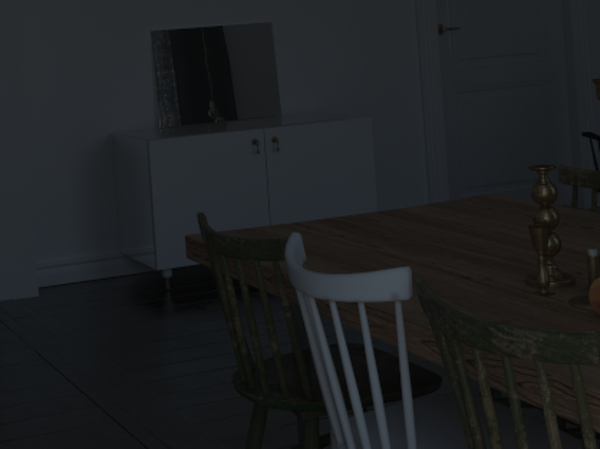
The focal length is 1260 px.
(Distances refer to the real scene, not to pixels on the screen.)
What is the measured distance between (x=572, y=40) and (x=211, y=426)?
14.1ft

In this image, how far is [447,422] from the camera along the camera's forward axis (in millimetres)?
2791

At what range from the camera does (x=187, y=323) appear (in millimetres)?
5529

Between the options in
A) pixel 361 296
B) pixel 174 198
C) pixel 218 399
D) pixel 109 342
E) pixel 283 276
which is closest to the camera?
pixel 361 296

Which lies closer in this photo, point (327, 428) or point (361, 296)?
point (361, 296)

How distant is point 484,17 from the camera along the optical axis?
7.44m

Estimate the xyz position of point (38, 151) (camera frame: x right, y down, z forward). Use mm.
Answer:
(-1306, -353, 6274)

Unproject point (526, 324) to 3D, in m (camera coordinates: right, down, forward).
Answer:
(0.41, 0.18, 2.45)

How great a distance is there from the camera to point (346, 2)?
274 inches

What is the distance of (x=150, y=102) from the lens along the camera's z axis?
21.4 ft

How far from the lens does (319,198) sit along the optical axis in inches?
252

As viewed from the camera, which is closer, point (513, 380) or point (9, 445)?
point (513, 380)

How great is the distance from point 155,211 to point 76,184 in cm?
61

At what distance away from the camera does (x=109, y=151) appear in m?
6.44

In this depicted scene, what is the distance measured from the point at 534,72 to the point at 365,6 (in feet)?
4.02

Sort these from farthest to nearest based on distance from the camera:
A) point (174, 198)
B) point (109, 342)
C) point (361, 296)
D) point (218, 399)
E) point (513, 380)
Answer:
point (174, 198), point (109, 342), point (218, 399), point (361, 296), point (513, 380)

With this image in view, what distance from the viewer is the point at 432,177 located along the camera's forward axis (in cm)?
731

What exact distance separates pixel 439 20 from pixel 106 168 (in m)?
2.17

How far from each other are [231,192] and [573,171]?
2738mm

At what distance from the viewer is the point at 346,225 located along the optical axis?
3.57 m

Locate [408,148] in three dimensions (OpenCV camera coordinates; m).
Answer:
(0.61, -0.43, 7.24)

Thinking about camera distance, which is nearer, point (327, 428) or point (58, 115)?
point (327, 428)

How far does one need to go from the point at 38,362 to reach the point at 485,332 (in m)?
3.23
